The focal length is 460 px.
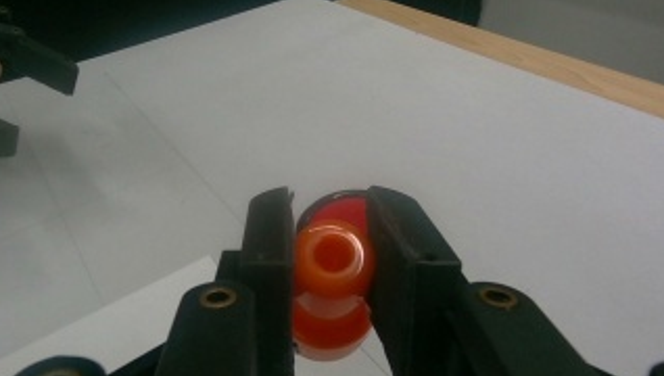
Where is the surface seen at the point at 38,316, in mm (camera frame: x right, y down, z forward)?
(-156, 68, 225)

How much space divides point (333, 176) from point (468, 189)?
0.088m

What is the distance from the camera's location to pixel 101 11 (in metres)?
0.571

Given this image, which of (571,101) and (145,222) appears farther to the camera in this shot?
(571,101)

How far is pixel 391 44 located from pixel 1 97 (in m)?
0.392

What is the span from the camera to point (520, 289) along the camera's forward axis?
23.9cm

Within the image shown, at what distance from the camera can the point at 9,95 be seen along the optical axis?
417 millimetres

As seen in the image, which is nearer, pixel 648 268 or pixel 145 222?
pixel 648 268

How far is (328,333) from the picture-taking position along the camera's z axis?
0.306 feet

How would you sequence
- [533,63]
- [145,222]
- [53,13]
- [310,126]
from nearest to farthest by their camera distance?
[145,222]
[310,126]
[533,63]
[53,13]

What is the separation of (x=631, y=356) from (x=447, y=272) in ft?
0.615

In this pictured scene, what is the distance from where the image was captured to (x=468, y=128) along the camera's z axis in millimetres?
356

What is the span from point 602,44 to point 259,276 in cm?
171.3

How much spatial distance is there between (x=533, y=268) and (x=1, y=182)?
359 mm

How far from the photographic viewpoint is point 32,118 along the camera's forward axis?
15.05 inches

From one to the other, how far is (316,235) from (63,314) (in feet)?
0.665

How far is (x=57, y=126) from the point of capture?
0.372m

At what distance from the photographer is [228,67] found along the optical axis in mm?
450

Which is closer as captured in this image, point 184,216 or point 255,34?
point 184,216

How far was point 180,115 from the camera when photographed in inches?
14.96

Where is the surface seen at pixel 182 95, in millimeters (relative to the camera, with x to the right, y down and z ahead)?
(-138, -85, 408)

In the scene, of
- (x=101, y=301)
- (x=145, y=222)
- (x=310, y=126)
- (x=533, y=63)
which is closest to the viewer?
(x=101, y=301)

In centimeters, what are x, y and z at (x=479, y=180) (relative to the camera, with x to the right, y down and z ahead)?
(9.5, -0.4, 30.8)
